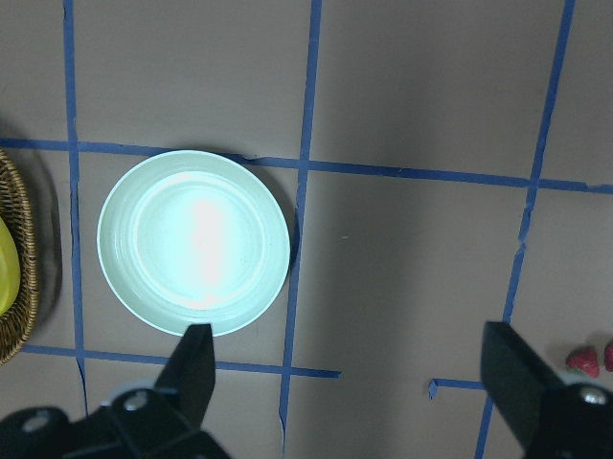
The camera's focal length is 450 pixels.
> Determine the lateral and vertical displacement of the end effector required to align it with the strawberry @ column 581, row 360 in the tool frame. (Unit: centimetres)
You'd move 28 cm to the right and 17 cm down.
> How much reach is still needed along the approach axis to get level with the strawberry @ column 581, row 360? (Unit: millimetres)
About 309 mm along the axis.
